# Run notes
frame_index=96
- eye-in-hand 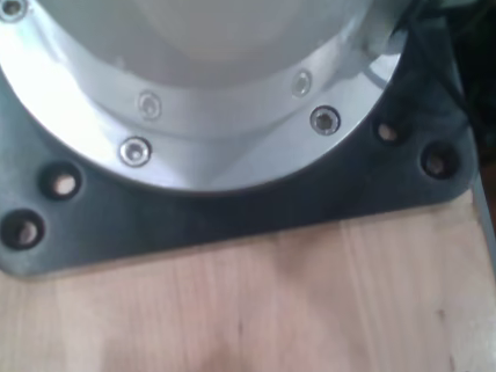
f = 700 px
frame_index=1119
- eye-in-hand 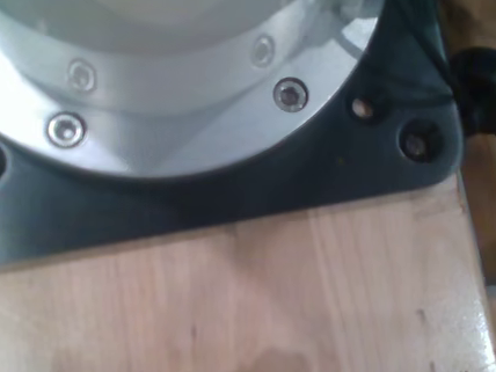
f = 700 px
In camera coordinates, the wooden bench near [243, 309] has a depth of 18.0 centimeters.
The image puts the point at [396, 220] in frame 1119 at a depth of 18.6 centimeters.
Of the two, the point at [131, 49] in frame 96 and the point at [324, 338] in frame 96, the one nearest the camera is the point at [131, 49] in frame 96.
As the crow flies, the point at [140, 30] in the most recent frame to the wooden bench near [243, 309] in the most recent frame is 10.2 centimeters.
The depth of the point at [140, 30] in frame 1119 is 9.3 centimeters.
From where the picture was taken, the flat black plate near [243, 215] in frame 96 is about 19.3 centimeters away.
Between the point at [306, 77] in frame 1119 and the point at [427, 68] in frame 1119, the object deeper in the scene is the point at [427, 68] in frame 1119.
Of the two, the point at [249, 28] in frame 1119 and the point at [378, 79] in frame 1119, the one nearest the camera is the point at [249, 28] in frame 1119.
